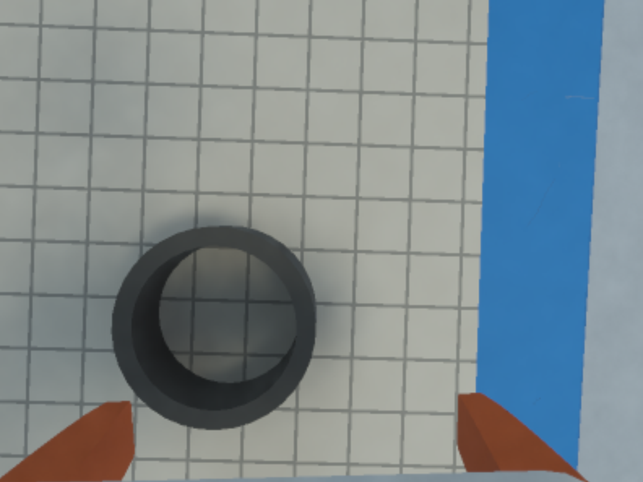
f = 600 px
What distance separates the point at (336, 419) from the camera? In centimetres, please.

It's 33.0 centimetres away.

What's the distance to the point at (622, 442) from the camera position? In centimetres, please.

Estimated at 113.3 centimetres.

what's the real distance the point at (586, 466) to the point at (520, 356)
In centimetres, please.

My estimate is 96.2 centimetres.

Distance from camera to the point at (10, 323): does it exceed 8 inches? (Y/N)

Y

